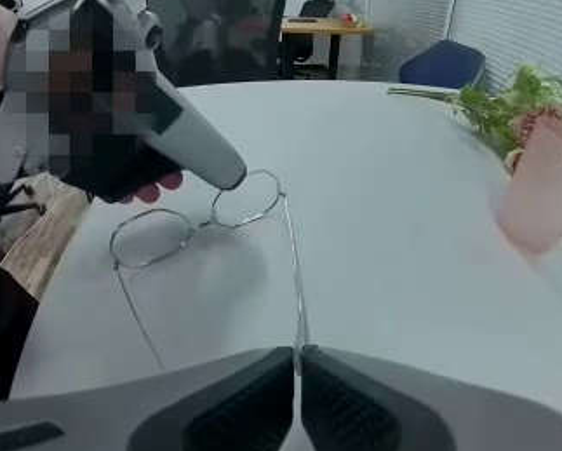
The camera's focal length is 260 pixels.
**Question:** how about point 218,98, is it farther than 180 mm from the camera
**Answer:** Yes.

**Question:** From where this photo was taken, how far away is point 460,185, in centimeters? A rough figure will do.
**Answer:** Close to 24 cm.

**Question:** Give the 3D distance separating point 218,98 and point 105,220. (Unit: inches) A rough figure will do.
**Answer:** approx 12 in

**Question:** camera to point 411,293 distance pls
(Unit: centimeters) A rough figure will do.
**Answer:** Looks like 16 cm.

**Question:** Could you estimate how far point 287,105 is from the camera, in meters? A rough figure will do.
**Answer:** The depth is 0.38 m.

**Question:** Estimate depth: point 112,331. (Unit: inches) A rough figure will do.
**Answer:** The camera is 6 in from point 112,331.

